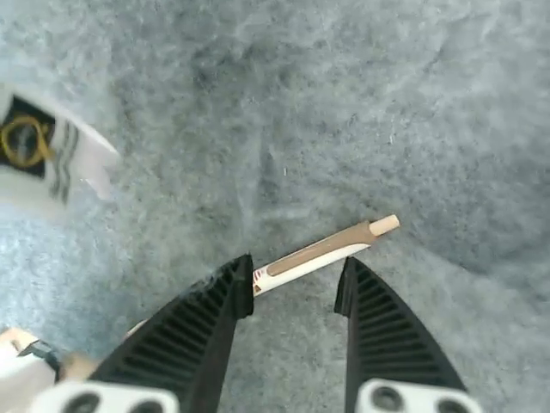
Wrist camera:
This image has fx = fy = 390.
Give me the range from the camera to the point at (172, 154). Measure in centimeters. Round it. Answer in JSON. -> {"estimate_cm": 19}
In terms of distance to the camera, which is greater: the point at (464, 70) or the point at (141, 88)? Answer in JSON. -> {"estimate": "point at (141, 88)"}
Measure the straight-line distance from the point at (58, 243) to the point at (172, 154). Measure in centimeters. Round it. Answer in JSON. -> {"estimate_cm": 8}
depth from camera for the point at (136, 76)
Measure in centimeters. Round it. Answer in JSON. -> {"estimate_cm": 19}
